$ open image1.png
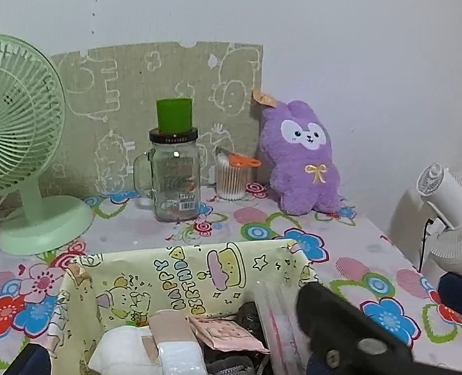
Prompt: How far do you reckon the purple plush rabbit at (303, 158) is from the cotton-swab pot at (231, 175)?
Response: About 128 mm

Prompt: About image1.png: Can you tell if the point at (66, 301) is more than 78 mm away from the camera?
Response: Yes

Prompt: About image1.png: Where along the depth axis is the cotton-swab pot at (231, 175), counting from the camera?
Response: About 539 mm

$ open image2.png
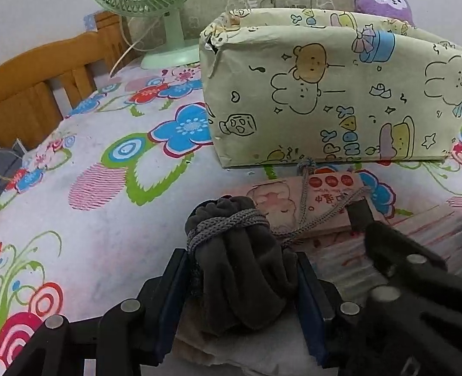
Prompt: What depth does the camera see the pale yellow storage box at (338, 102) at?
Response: About 146 mm

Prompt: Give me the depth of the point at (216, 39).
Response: About 123 mm

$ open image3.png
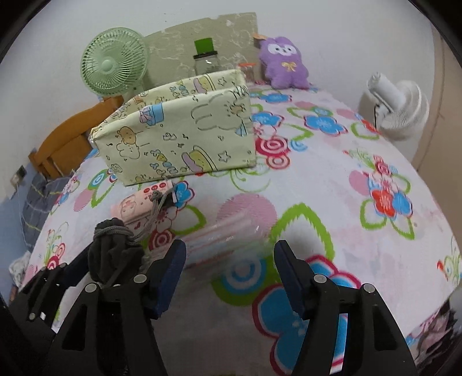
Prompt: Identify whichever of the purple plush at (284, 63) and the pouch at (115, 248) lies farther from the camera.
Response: The purple plush

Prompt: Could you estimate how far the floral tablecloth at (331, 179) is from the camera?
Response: About 176 mm

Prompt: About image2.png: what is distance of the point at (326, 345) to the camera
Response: About 61 mm

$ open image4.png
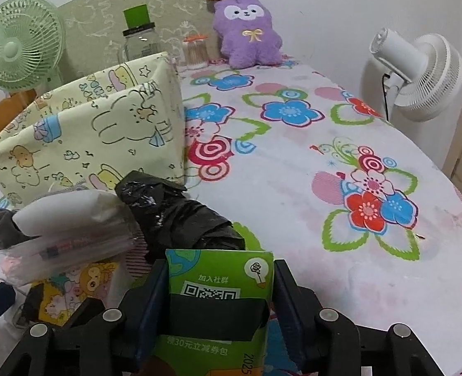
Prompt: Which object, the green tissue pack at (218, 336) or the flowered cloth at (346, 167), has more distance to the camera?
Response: The flowered cloth

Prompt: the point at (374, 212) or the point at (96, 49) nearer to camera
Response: The point at (374, 212)

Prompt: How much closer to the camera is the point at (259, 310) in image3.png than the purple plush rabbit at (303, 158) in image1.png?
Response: 412 mm

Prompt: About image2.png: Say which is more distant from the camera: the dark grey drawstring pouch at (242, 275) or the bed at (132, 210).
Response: The bed

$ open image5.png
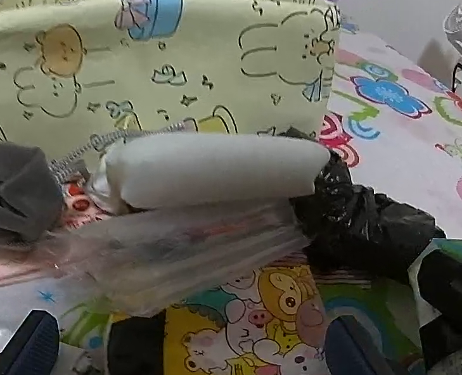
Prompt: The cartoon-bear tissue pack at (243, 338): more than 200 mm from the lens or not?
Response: No

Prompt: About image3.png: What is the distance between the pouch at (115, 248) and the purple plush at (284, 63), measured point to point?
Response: About 563 mm

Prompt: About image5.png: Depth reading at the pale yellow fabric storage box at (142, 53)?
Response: About 162 mm

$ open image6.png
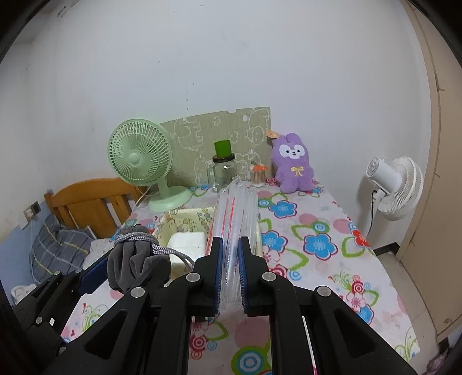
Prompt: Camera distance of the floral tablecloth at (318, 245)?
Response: About 345 mm

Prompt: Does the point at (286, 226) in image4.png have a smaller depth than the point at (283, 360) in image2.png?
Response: No

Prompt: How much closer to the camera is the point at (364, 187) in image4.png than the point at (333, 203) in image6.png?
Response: 278 mm

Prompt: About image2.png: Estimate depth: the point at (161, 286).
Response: About 87 mm

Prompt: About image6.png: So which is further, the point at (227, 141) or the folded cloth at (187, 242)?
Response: The point at (227, 141)

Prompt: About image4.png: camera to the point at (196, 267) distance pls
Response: About 104 mm

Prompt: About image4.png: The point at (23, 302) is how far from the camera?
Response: About 126 mm

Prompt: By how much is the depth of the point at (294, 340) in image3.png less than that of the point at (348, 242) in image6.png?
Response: 243 mm

